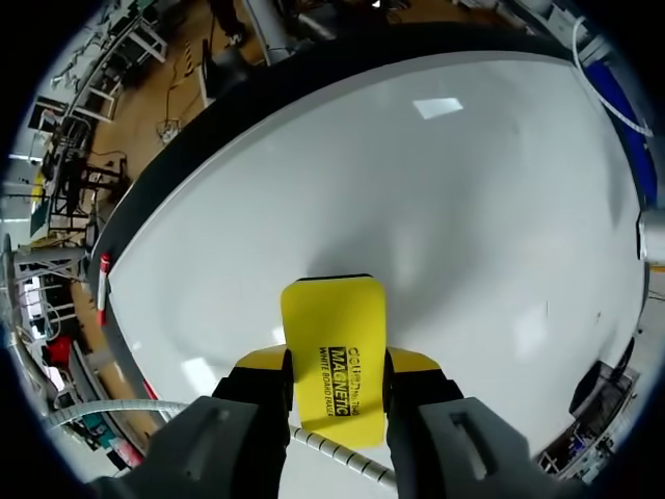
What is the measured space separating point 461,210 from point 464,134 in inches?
2.32

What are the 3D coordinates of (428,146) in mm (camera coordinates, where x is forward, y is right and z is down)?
(126, 61, -73)

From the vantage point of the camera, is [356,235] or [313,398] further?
[356,235]

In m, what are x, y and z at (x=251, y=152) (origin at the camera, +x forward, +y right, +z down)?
(0.140, -0.063, -0.075)

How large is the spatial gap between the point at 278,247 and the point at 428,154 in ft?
0.389

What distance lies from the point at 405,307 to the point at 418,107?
0.141 metres

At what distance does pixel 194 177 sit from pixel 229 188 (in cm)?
4.3

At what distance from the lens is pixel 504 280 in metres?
0.125

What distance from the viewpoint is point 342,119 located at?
0.132 metres

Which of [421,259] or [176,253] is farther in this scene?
[176,253]

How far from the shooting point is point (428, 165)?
5.01 inches

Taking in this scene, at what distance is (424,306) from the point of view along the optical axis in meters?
0.133

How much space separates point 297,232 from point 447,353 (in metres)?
0.136

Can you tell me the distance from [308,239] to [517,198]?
0.160m

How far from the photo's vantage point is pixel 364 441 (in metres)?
0.084

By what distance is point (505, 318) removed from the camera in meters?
0.126

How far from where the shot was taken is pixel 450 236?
12.9 centimetres

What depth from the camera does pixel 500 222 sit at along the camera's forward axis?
12.3 centimetres

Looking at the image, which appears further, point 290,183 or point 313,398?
point 290,183

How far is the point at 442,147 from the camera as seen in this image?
125 millimetres

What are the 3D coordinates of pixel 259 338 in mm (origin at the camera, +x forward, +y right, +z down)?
(147, -58, 62)
